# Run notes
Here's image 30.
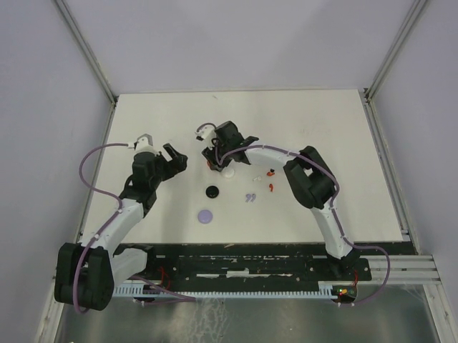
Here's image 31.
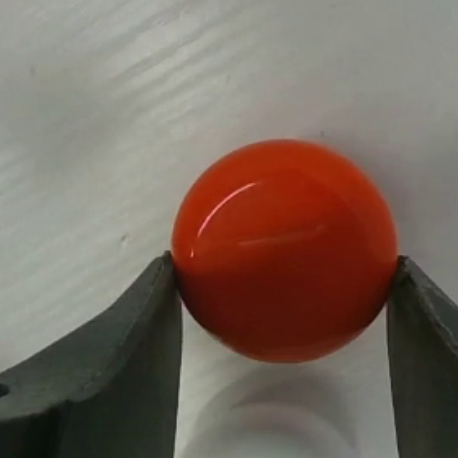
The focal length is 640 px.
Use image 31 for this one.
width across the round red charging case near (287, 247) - 1.8 inches
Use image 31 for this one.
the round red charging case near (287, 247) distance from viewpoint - 5.1 inches
